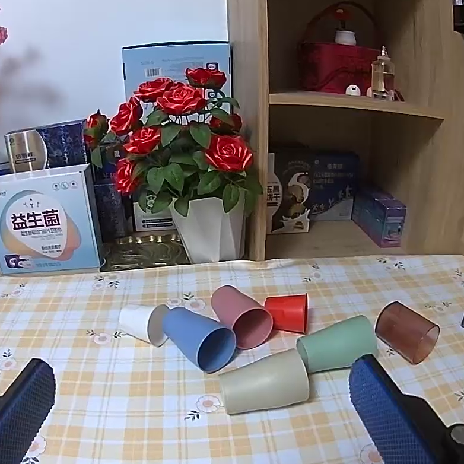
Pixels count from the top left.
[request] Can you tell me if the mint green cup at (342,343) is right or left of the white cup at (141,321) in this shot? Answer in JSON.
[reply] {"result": "right"}
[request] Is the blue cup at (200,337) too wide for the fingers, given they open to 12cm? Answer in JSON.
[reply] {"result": false}
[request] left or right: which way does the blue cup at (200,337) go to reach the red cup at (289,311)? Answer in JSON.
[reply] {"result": "right"}
